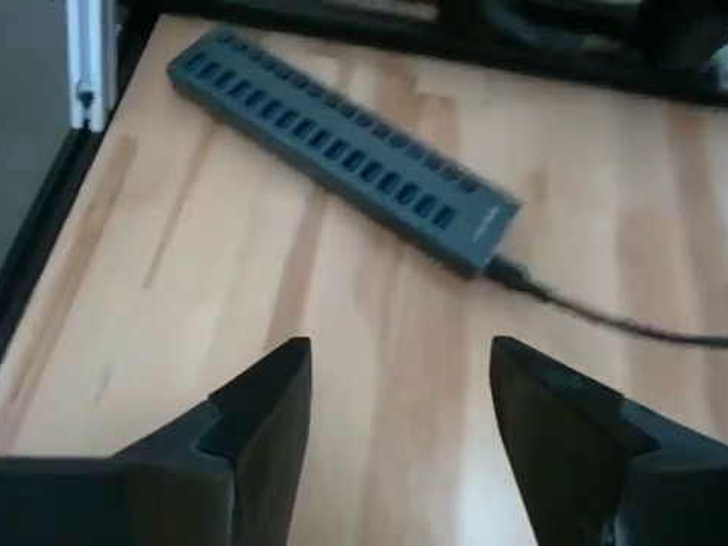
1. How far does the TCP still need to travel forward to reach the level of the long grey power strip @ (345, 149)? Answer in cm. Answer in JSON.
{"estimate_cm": 19.5}
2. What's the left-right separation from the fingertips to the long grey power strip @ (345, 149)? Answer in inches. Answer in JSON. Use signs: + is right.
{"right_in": -0.6}
